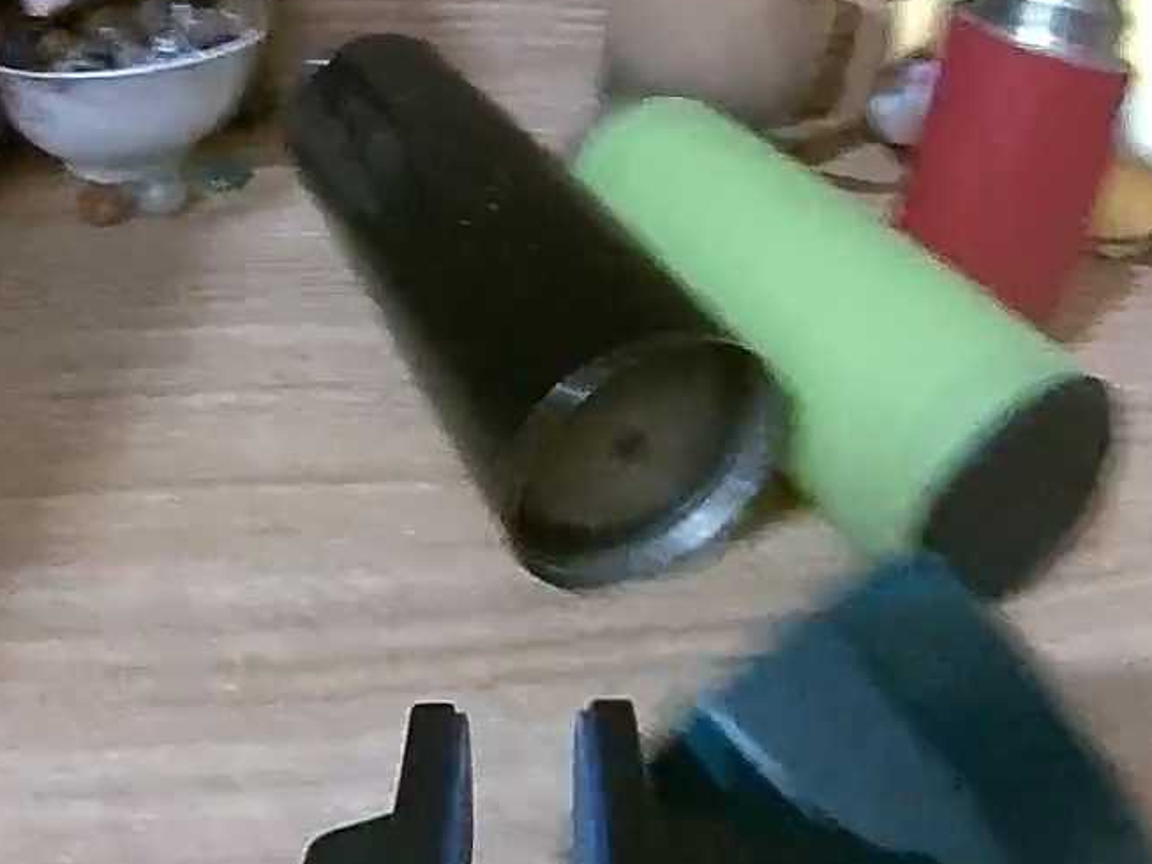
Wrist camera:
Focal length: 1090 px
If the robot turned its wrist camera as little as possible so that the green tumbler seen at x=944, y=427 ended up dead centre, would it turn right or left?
Right
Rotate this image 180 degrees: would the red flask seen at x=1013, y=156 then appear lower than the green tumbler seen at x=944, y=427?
Yes
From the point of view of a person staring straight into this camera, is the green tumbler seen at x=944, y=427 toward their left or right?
Left
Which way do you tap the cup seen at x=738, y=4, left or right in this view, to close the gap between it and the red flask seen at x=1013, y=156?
Right
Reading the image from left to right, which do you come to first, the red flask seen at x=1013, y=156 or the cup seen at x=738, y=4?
The cup
